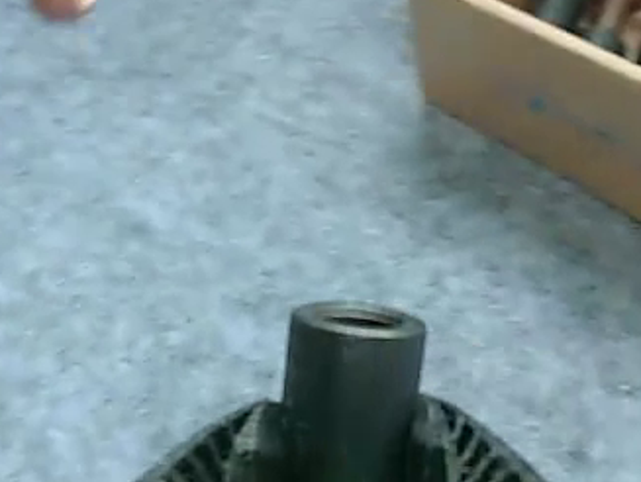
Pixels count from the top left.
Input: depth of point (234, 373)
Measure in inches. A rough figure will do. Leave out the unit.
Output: 9
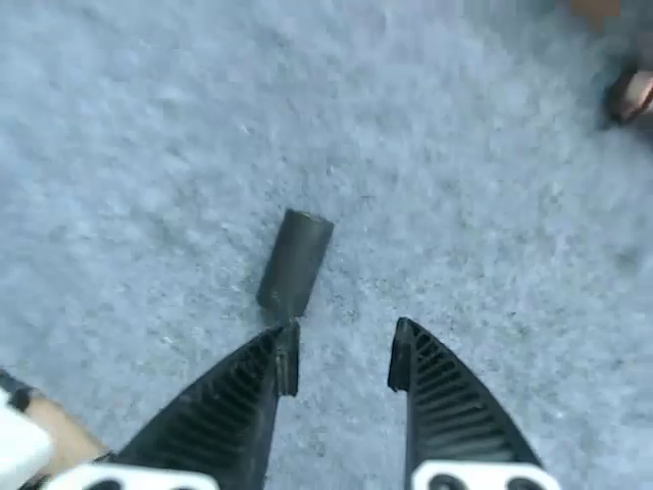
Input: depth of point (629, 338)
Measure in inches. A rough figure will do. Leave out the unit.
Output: 6
